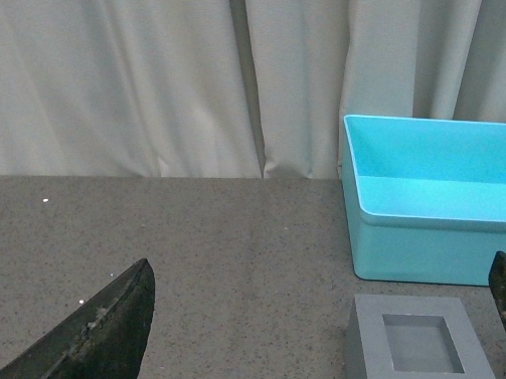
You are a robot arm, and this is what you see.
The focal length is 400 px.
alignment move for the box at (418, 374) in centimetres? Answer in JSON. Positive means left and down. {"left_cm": -8.7, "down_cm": 18.1}
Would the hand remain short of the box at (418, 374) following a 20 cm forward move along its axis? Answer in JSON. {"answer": false}
